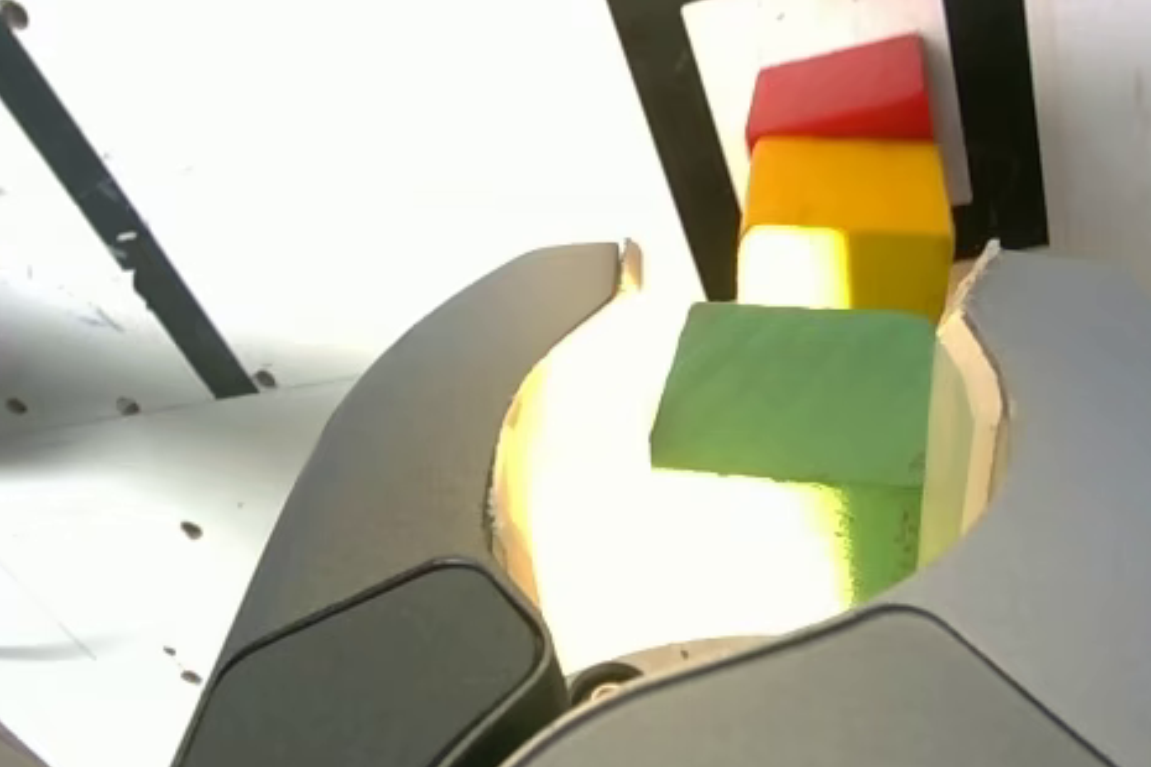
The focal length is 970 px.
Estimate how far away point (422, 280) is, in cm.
30.4
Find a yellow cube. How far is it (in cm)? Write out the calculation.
Position in the image: (845, 214)
Edge pixels: (745, 212), (952, 235)
Apparent size = √((952 − 745)² + (235 − 212)²) = 208 px
True size ≈ 3.9 cm
Depth = focal length × true size / apparent size = 970 × 3.9 / 208 = 18.2 cm
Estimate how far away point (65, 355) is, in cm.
35.3
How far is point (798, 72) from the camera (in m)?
0.236
